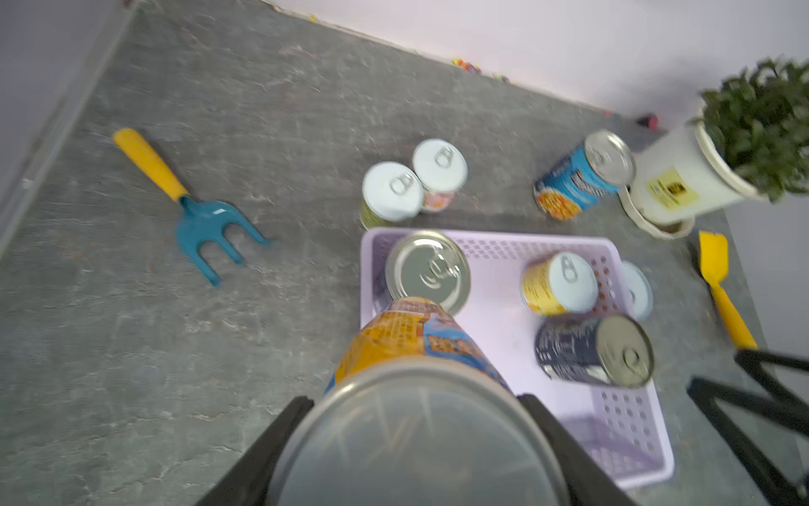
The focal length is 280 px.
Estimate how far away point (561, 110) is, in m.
0.56
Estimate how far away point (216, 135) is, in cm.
37.9
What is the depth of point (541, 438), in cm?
6.1
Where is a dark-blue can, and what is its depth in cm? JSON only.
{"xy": [596, 350], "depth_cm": 30.2}
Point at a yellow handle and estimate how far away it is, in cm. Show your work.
Pixel: (127, 138)
Edge pixels: (120, 130), (180, 197)
Size in pixels = √((180 - 120)² + (197 - 130)²) = 90 px
Real size ≈ 10.1 cm
Depth = focal length × real size / size in pixels = 280 × 10.1 / 90 = 31.4 cm
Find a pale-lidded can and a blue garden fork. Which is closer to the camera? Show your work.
Pale-lidded can: at (596, 169), depth ≈ 37.7 cm
Blue garden fork: at (206, 216), depth ≈ 33.7 cm
Comparison: 33.7 < 37.7
Closer: blue garden fork
